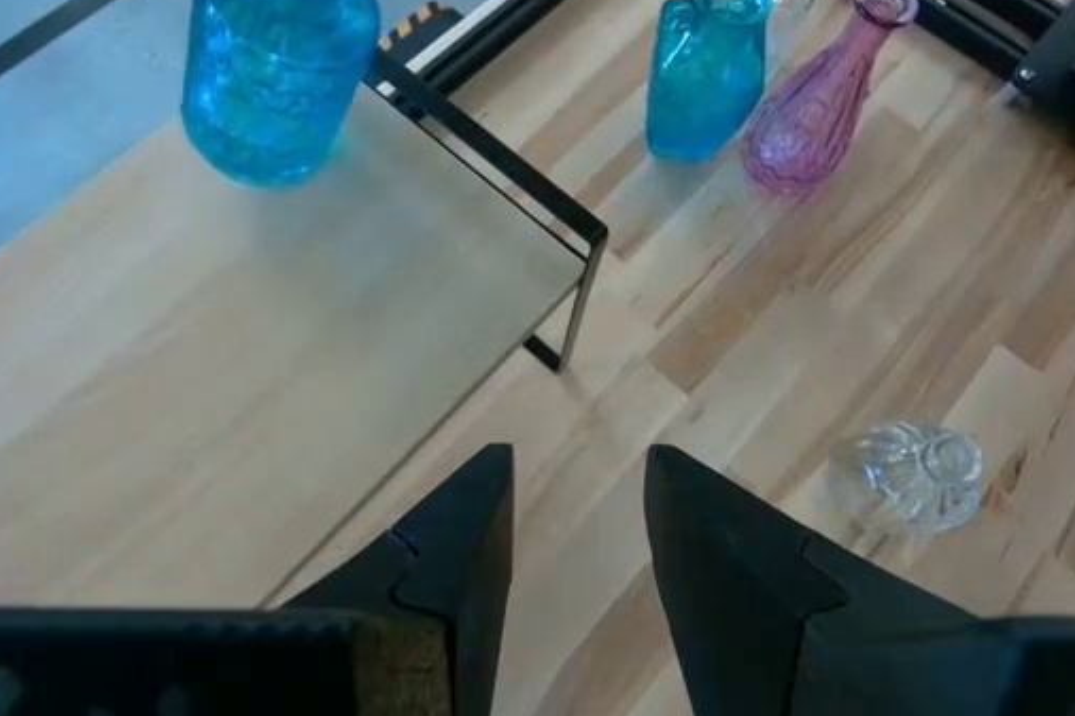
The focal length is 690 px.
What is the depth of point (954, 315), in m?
0.470
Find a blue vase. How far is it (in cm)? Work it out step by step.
Position in the image: (283, 20)
Endpoints: (188, 64), (357, 82)
Span in pixels = sqrt((357 - 188)**2 + (82 - 64)**2) = 170 px
True span ~ 6.5 cm
Distance from the camera = focal length * true span / span in pixels = 690 * 6.5 / 170 = 26.4 cm
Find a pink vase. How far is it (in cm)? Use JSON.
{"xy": [799, 137], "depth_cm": 45.7}
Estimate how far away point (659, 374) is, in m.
0.447
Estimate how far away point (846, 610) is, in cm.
5.9
